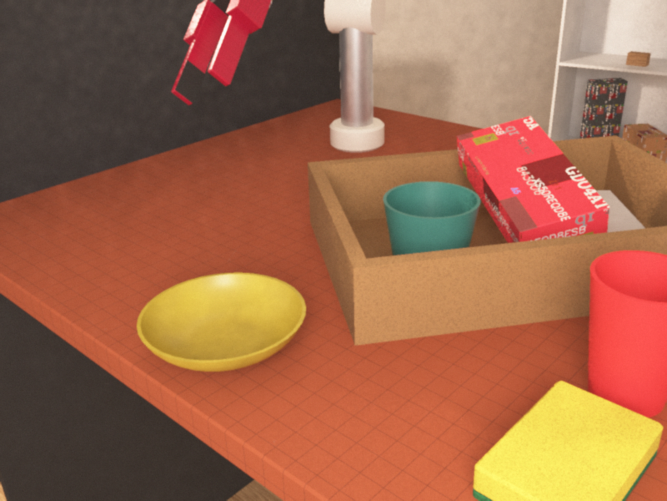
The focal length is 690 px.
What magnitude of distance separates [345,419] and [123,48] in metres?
0.688

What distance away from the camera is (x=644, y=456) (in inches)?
17.05

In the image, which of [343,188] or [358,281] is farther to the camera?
[343,188]

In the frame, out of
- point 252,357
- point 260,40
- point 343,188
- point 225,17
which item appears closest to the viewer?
point 252,357

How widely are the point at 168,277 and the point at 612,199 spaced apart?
47.4cm

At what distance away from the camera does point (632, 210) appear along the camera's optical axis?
0.797m

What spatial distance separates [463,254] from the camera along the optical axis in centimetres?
57.0

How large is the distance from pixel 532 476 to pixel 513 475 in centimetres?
1.1

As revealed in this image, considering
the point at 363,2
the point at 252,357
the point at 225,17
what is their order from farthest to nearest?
the point at 363,2 → the point at 225,17 → the point at 252,357

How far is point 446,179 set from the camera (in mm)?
809

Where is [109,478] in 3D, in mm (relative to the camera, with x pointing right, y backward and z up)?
(-383, -1176, -390)

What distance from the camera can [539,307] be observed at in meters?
0.605

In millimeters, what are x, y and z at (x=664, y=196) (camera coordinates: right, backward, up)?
(354, -735, 57)

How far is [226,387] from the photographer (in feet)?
1.778

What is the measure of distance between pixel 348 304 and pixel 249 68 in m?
0.668

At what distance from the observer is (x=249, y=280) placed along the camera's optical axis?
640mm

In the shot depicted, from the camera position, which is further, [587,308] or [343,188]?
[343,188]

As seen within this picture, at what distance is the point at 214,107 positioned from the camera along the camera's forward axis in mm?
1115

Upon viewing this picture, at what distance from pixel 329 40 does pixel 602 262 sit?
88.6 cm

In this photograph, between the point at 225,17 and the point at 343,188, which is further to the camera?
the point at 343,188

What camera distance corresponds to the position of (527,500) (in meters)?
0.402

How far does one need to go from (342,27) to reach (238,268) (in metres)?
0.439

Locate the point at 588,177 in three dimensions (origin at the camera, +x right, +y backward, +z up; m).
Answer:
(0.311, -0.841, 0.089)
